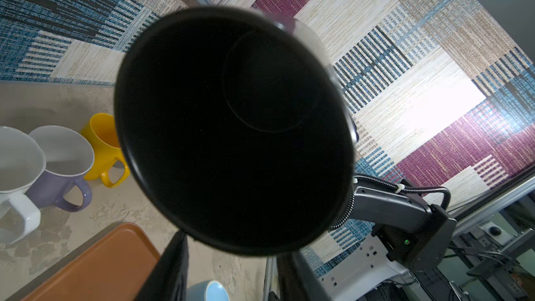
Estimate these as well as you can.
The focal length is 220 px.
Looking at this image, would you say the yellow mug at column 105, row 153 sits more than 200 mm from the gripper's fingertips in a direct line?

Yes.

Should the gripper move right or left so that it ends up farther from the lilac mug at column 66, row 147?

Right.

